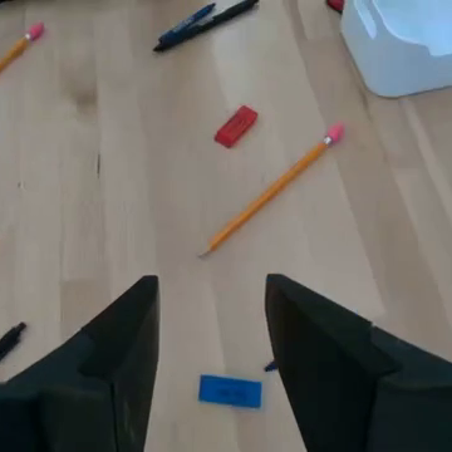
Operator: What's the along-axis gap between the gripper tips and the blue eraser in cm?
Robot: 16.5 centimeters
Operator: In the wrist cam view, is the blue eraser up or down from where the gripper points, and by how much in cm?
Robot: Down 18.5 centimeters
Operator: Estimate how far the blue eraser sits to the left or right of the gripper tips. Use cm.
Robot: Right 3.2 centimeters
